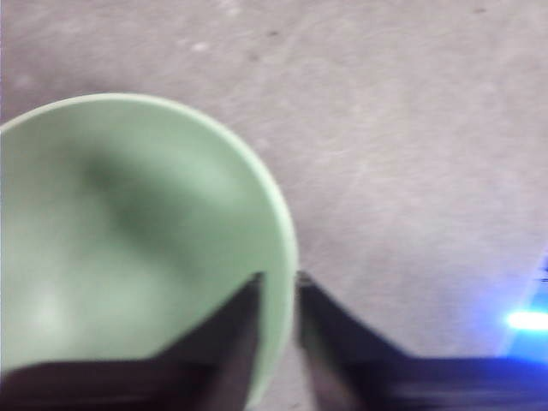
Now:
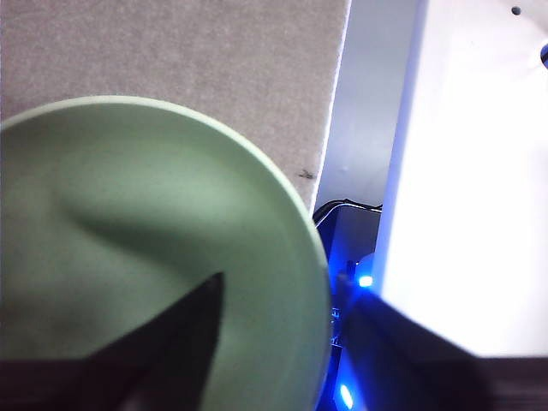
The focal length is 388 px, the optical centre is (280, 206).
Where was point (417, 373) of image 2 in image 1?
on the gripper
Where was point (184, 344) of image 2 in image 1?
on the gripper
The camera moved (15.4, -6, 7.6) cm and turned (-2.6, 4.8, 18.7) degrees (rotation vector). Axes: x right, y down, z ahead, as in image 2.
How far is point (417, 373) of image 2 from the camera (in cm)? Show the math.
In image 1: it moves with the camera, so can't triangulate
Depth by eye ≈ 7.5 cm
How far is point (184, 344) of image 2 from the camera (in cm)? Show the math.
In image 1: it moves with the camera, so can't triangulate
Depth by eye ≈ 9.3 cm
